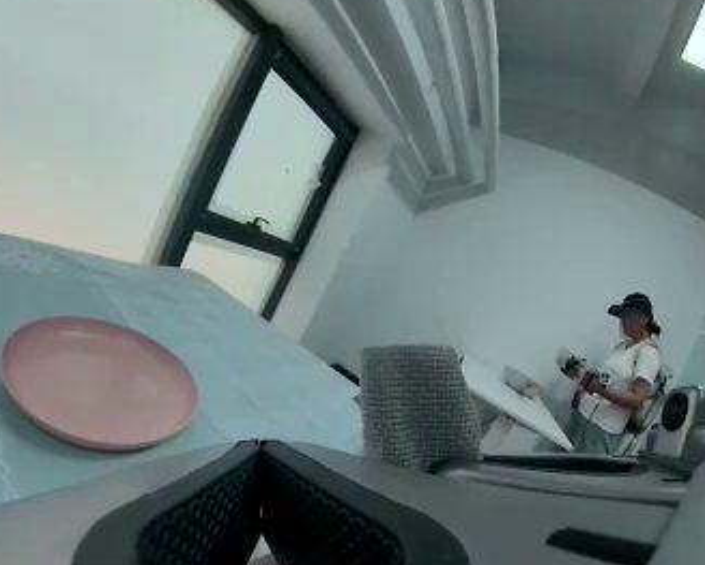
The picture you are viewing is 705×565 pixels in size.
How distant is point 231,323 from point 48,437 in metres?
0.56

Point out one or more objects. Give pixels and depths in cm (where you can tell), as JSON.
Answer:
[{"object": "person", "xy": [624, 370]}, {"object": "plate", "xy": [102, 385], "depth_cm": 31.0}]

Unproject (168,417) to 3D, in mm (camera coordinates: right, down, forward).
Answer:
(-212, 167, 329)

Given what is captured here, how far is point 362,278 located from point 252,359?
1786mm

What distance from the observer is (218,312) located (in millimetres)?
784

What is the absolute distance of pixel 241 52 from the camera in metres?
1.15

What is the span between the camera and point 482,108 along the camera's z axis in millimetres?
1612

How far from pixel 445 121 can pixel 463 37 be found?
67.9cm

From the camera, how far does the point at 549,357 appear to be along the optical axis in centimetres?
230.8

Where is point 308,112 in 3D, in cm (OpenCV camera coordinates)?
(-20.3, -91.9, 162.9)

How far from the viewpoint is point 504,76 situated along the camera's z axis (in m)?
2.59

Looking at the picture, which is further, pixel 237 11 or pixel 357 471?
pixel 237 11

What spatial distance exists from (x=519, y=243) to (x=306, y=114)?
1.82 m

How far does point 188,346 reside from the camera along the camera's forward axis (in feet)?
1.76

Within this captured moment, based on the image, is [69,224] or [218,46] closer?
[69,224]

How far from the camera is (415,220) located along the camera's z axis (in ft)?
8.94

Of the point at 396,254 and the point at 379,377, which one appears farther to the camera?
the point at 396,254

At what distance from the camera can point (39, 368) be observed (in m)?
0.26
